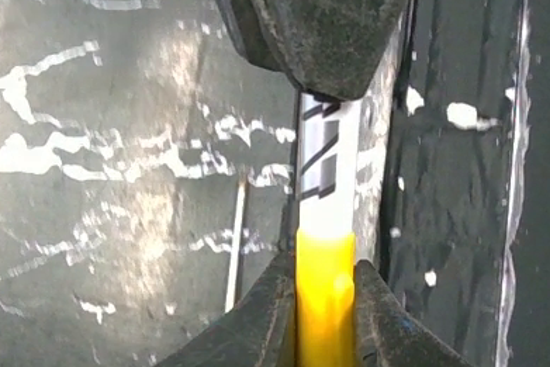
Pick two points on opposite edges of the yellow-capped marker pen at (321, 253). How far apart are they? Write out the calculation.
Actual size ≈ 1.0 cm
Opposite edges: (295, 253), (353, 254)
Size in the image = √((353 - 295)² + (254 - 253)²) = 58 px
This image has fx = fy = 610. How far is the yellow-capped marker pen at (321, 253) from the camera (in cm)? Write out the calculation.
Depth = focal length × actual size / size in the image = 610 × 1.0 / 58 = 10.5 cm
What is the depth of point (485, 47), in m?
0.341
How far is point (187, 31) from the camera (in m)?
0.319
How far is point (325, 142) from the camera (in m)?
0.104
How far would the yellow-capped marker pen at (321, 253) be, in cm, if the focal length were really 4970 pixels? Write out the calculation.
Depth = focal length × actual size / size in the image = 4970 × 1.0 / 58 = 85.7 cm
